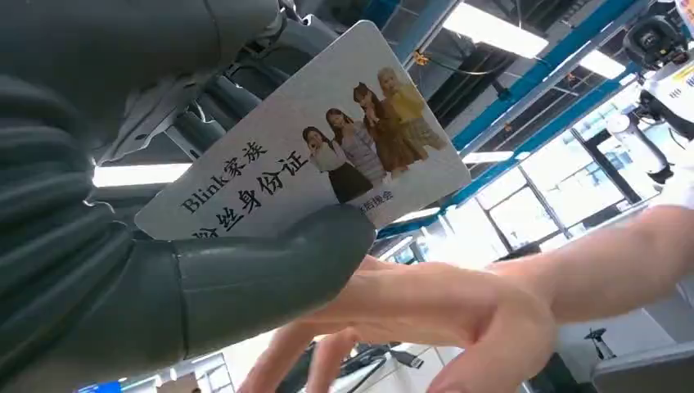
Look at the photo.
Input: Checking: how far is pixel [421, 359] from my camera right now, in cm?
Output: 46.6 centimeters
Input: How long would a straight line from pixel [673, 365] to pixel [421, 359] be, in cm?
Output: 38.7 centimeters
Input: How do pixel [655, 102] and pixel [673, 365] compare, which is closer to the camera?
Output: pixel [673, 365]
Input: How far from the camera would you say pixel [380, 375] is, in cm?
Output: 43.4 centimeters
